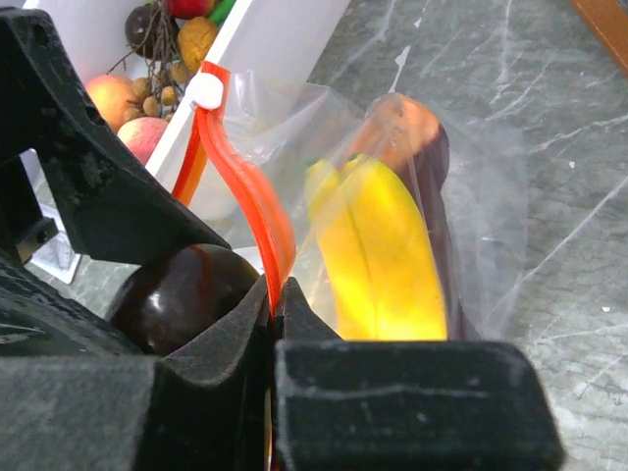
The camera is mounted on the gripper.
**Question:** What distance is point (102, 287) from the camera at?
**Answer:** Point (102, 287) sits about 51cm away.

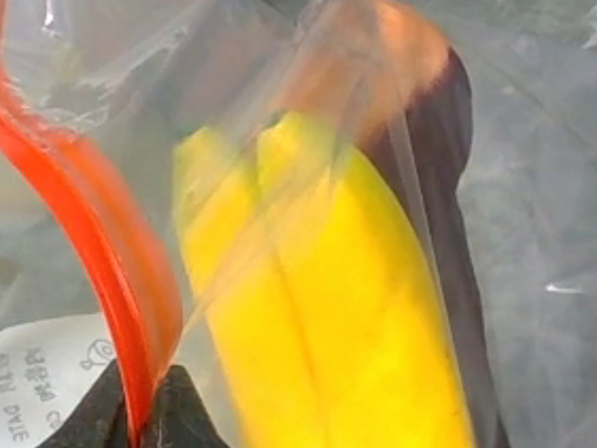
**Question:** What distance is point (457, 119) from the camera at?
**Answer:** Point (457, 119) sits about 27cm away.

